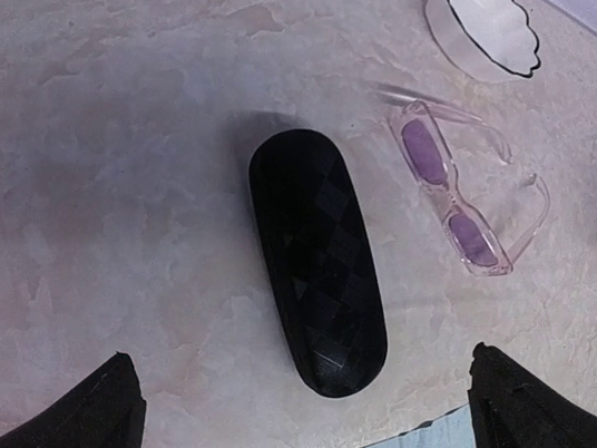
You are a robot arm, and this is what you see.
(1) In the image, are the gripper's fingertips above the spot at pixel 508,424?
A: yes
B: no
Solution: A
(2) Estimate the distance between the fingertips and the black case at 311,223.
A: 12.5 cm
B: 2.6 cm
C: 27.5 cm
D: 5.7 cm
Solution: A
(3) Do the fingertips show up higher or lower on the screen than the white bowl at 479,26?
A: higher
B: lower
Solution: B
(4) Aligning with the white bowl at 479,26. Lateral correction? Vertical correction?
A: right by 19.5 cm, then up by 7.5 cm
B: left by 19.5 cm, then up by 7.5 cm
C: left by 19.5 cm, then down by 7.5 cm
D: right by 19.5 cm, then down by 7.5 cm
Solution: A
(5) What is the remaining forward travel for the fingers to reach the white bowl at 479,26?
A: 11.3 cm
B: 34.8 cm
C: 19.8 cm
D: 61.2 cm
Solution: B
